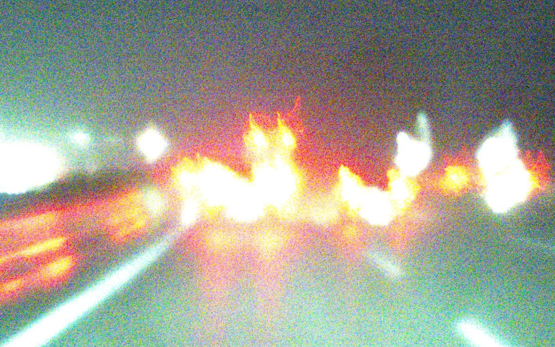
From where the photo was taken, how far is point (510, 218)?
230 ft

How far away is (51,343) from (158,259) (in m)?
10.8

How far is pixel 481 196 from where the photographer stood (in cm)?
7012

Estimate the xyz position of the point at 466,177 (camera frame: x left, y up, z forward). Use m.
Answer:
(-10.69, -0.25, 78.57)

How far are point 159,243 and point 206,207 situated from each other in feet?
24.9

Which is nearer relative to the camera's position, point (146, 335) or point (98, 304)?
point (146, 335)

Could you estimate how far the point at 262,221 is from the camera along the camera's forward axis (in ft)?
107

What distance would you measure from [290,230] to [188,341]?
828 inches

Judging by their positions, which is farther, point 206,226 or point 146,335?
point 206,226

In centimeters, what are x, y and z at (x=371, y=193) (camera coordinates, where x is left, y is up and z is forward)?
(-251, -53, 3708)

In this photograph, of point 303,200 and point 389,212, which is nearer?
point 303,200

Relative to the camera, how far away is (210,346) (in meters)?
11.8

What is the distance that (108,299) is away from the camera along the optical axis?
16.2 m

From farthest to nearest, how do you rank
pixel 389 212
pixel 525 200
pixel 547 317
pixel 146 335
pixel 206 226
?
pixel 525 200 → pixel 389 212 → pixel 206 226 → pixel 547 317 → pixel 146 335

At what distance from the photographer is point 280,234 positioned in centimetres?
3297

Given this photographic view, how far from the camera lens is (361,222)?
37045 millimetres

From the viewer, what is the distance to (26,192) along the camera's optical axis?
2388cm

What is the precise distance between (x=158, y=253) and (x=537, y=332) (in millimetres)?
11577

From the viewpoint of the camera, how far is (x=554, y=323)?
45.2 ft

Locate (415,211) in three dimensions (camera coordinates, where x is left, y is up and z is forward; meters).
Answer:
(-3.68, -1.00, 37.21)

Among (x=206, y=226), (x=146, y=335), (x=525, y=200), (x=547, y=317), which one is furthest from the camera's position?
(x=525, y=200)

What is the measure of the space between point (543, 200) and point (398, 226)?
1345 inches

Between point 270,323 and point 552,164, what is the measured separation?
57.8 m
